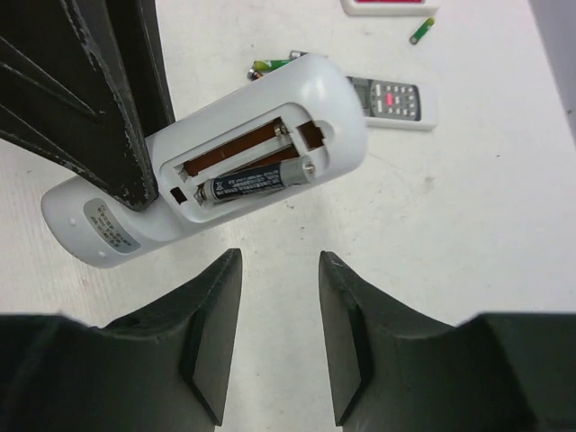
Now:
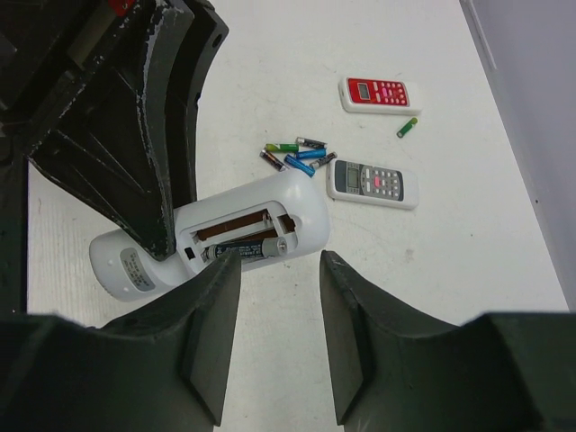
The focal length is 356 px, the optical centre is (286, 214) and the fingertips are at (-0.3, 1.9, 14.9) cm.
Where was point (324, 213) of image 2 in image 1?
[359, 117]
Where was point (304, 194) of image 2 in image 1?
[330, 91]
